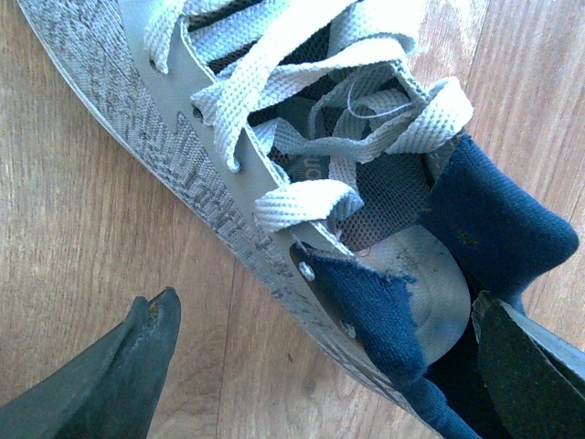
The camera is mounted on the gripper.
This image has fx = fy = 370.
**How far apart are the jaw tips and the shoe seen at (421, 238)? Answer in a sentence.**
Measured from the fingertips, the shoe seen at (421, 238) is 7.1 cm away.

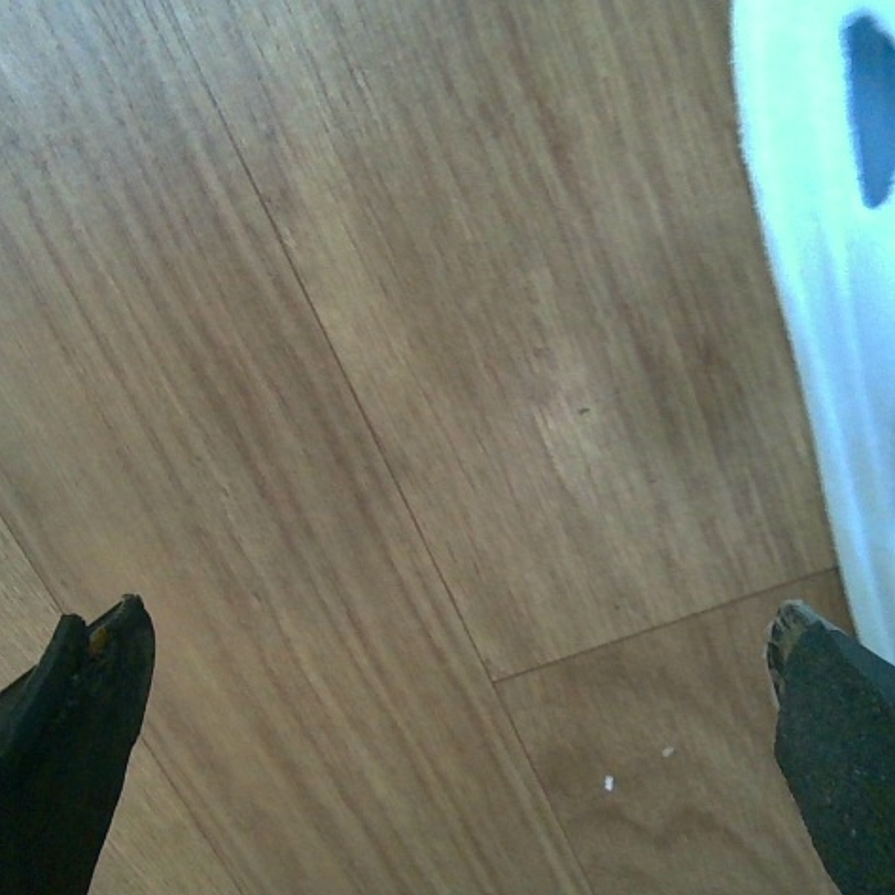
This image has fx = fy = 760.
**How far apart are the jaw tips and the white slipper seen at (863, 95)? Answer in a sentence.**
Measured from the fingertips, the white slipper seen at (863, 95) is 10.6 cm away.

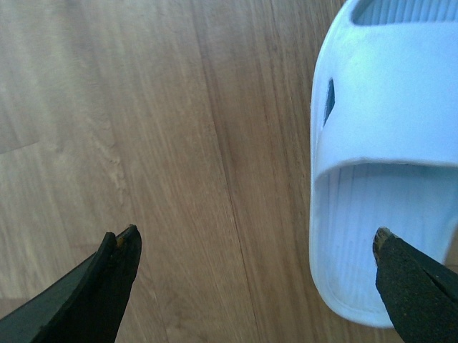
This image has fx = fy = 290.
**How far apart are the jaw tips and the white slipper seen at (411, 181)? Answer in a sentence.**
Measured from the fingertips, the white slipper seen at (411, 181) is 14.8 cm away.

